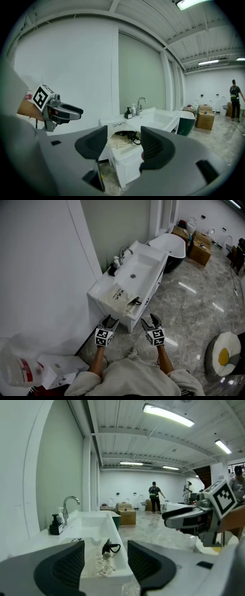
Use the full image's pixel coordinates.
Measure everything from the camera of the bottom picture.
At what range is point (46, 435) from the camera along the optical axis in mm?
502

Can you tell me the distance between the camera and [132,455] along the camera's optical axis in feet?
12.817

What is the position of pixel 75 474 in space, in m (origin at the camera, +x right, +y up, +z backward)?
(-0.877, 0.452, -1.395)

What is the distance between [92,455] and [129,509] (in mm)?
2513

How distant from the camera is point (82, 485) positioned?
190.3 cm

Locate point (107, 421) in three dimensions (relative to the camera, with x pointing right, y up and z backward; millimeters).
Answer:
(-304, 2048, -1788)

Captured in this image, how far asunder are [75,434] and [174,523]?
197.5 centimetres

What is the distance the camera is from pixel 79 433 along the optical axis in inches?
61.34

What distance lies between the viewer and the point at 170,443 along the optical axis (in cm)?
282.3

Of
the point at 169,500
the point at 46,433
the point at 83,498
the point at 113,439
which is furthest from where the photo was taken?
the point at 169,500

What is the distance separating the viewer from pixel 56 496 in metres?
0.764

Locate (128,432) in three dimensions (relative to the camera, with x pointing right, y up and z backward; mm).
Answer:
(239, 1907, -2127)

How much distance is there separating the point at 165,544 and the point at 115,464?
4369 mm

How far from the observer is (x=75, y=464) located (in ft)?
4.526

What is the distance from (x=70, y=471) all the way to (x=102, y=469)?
3.659 m

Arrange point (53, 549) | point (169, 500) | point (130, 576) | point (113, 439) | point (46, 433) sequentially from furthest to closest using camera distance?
1. point (169, 500)
2. point (113, 439)
3. point (46, 433)
4. point (130, 576)
5. point (53, 549)

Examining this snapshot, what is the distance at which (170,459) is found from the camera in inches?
168.97

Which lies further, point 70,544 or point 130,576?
point 130,576

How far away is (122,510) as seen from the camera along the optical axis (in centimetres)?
299.3

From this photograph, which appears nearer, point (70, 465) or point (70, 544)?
point (70, 544)

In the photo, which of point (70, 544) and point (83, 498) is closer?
point (70, 544)

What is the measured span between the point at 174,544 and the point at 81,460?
293.8 cm

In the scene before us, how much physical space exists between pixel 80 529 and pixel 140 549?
97.1 centimetres
